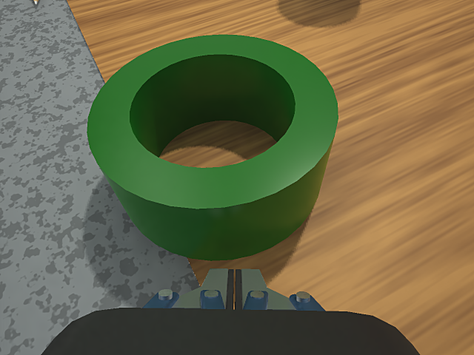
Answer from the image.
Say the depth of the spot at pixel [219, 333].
The depth is 6.2 centimetres.
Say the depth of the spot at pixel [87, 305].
The depth is 15.3 centimetres.
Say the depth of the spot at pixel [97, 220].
The depth is 18.0 centimetres.
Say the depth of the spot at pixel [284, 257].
The depth is 16.1 centimetres.
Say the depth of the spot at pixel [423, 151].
The depth is 19.5 centimetres.
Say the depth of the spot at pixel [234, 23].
The depth is 28.6 centimetres.
